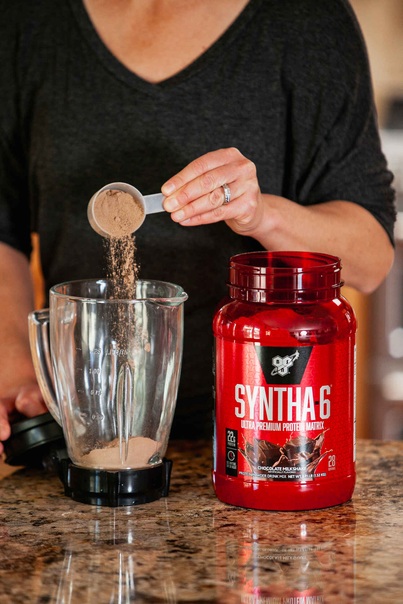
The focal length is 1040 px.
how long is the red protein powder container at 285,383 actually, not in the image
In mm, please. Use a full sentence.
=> A ruler laid along the red protein powder container at 285,383 would read about 251 mm.
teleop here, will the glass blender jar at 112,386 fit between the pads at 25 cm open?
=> yes
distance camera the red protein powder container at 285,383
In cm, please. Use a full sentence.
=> From the lens, the red protein powder container at 285,383 is about 100.2 cm away.
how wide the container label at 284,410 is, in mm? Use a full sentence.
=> The physical width of the container label at 284,410 comes out to 136 mm.
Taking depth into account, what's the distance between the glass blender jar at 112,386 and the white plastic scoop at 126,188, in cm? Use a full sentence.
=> The segment joining the glass blender jar at 112,386 and the white plastic scoop at 126,188 has a length of 21.7 cm.
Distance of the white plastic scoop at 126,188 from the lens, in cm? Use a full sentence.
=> The camera is separated from the white plastic scoop at 126,188 by 112.9 cm.
